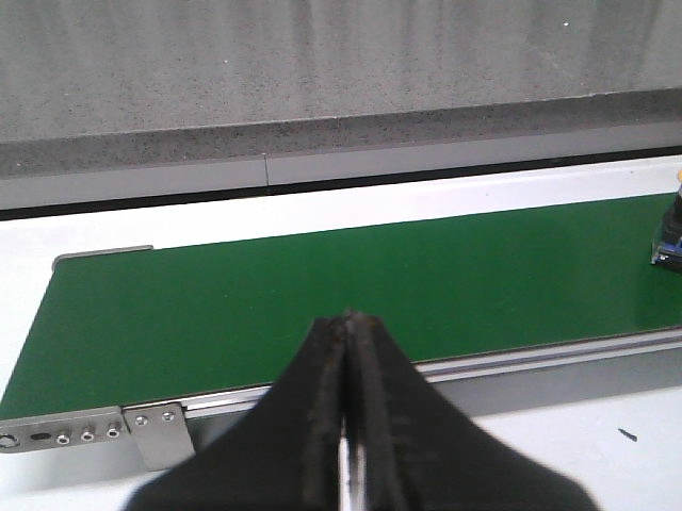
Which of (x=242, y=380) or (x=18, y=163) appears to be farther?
(x=18, y=163)

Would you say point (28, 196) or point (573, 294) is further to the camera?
point (28, 196)

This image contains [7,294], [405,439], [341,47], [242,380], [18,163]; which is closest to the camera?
[405,439]

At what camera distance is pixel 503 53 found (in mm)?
699

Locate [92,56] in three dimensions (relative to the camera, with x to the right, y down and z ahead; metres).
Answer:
(-0.336, -0.236, 0.710)

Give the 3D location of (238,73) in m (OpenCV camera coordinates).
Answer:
(-0.130, -0.199, 0.660)

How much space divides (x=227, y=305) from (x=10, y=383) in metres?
0.142

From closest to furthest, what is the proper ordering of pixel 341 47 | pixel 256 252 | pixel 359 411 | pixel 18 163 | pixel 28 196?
1. pixel 359 411
2. pixel 256 252
3. pixel 18 163
4. pixel 28 196
5. pixel 341 47

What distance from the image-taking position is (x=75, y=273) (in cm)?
41.4

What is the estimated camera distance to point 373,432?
76mm

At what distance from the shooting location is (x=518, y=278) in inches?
15.66

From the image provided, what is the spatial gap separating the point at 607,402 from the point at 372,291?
192 millimetres

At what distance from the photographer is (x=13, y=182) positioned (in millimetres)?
565

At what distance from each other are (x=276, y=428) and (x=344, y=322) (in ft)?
0.150

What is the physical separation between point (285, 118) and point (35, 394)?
1.141 feet

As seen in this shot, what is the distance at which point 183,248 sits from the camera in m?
0.435

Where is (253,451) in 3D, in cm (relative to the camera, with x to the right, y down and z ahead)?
(-1.1, 2.8, 6.7)

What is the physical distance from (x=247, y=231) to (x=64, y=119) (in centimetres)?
22.9

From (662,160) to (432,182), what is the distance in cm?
29.5

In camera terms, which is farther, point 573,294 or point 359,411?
point 573,294

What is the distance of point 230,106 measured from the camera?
0.586 metres

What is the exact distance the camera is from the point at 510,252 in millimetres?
422

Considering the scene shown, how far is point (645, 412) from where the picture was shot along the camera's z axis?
1.253 feet
